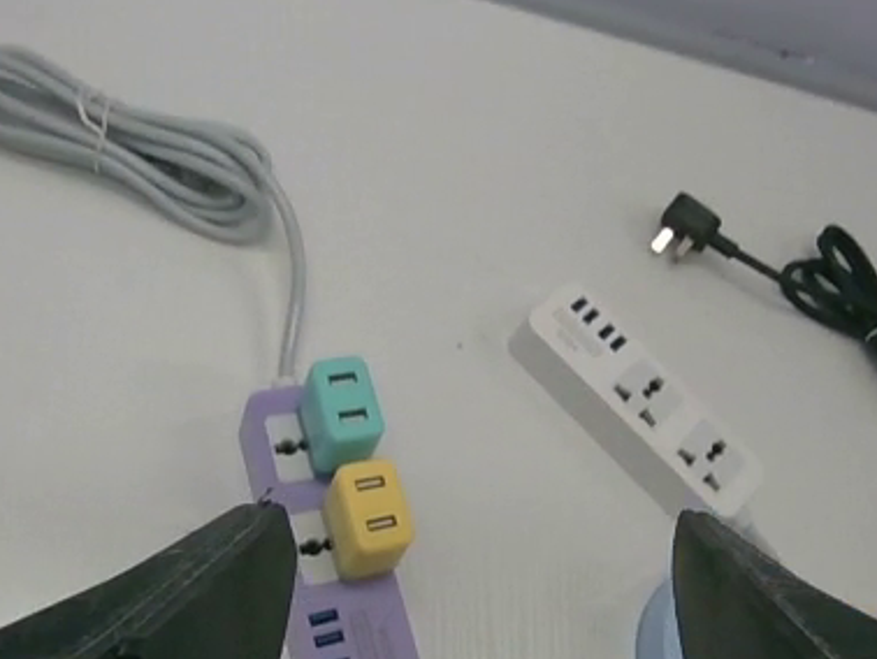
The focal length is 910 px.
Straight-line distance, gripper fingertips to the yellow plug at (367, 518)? 22.8 centimeters
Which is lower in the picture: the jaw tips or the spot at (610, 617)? The spot at (610, 617)
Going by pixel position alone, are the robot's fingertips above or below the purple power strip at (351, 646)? Above
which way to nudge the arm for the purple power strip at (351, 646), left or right Left
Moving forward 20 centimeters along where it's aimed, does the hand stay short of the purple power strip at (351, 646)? No
